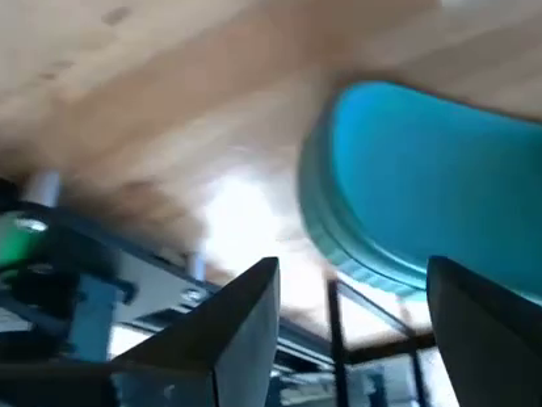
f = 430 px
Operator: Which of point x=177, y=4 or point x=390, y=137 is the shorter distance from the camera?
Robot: point x=177, y=4
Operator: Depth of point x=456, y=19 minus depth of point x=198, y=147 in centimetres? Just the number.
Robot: -6.0
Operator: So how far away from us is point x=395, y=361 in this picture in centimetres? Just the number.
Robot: 47.1
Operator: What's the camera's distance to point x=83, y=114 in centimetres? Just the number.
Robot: 18.9
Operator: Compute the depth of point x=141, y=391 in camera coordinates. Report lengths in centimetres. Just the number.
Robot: 4.0
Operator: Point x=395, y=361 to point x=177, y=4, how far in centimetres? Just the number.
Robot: 44.4
